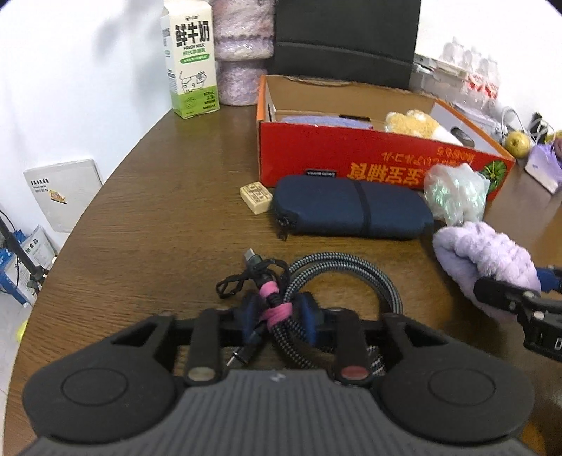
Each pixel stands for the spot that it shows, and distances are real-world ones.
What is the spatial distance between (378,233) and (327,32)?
1.245 feet

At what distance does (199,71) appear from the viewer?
364mm

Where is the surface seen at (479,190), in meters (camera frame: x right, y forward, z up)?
(0.183, 0.185, 0.039)

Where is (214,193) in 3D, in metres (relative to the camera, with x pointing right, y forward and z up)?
(-0.065, 0.255, 0.040)

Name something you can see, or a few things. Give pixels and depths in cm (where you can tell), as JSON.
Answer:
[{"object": "coiled braided cable", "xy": [352, 276]}, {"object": "wooden bench", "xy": [158, 217], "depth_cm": 22.9}]

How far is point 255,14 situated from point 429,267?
442 mm

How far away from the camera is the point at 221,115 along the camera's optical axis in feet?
1.36

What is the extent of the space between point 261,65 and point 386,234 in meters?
0.39

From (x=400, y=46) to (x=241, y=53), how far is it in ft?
0.93

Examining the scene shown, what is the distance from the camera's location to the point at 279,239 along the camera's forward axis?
0.21m

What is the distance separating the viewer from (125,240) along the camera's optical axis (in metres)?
0.21

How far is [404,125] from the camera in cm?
30.0

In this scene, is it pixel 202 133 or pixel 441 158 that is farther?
pixel 202 133

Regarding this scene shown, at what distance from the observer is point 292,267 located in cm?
18.0

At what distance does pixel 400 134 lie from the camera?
0.699ft

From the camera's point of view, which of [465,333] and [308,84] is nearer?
[465,333]

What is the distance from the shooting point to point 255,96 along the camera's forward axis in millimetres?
443

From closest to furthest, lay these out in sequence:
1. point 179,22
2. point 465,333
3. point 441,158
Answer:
point 465,333, point 441,158, point 179,22
